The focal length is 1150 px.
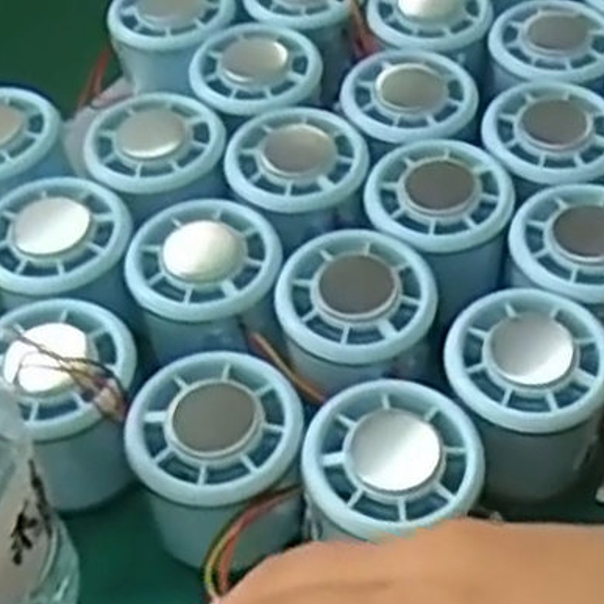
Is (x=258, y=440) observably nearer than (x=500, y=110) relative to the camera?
Yes

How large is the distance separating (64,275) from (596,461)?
205 millimetres

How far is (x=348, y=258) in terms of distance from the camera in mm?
417

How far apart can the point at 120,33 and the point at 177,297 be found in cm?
15.6

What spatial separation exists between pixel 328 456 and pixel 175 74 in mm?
227

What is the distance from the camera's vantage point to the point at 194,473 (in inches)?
14.80

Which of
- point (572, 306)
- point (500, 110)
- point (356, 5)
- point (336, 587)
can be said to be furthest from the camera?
point (356, 5)

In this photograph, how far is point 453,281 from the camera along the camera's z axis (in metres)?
0.43

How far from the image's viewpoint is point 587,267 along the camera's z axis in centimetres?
41.6

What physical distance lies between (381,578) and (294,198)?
200 millimetres

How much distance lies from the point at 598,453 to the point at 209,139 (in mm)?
195

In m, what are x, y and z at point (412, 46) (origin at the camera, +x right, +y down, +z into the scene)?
(0.049, -0.113, 0.501)

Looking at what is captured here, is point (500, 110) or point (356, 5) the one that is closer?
point (500, 110)

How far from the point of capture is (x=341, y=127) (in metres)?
0.47

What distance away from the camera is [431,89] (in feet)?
1.56

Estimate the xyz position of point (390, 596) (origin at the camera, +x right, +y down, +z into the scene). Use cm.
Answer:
(2.0, 6.7, 26.8)

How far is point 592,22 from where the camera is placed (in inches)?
19.75

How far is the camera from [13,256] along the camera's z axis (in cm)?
43.4

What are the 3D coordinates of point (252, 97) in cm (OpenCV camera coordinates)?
(-2.1, -8.7, 48.4)

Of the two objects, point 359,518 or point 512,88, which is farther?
point 512,88

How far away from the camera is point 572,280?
1.362ft

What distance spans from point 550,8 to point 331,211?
0.487ft

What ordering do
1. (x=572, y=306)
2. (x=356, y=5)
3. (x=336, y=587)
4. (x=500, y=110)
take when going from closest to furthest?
(x=336, y=587) < (x=572, y=306) < (x=500, y=110) < (x=356, y=5)
